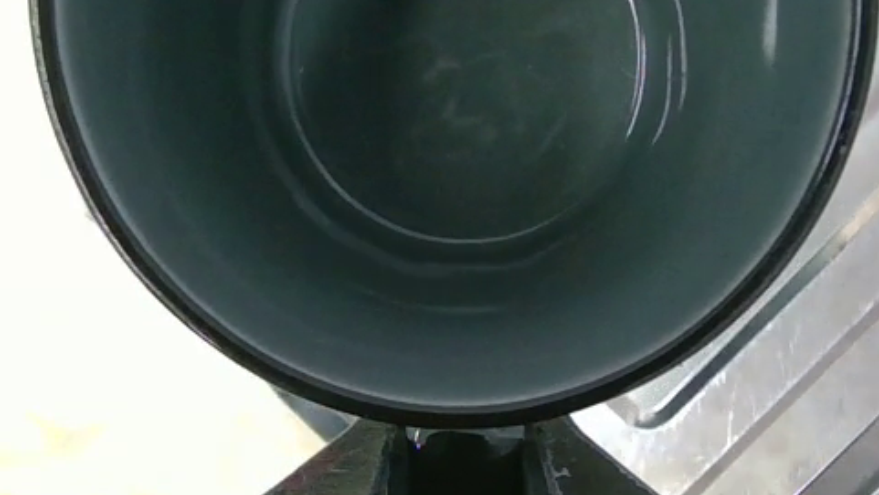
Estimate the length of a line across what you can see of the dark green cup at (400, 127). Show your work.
Actual size ≈ 10.9 cm
Edges: (57, 127), (854, 127)
Size in the image = 854 - 57 = 797 px
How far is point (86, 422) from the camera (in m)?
0.236
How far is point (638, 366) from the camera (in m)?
0.110
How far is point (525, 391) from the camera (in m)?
0.112
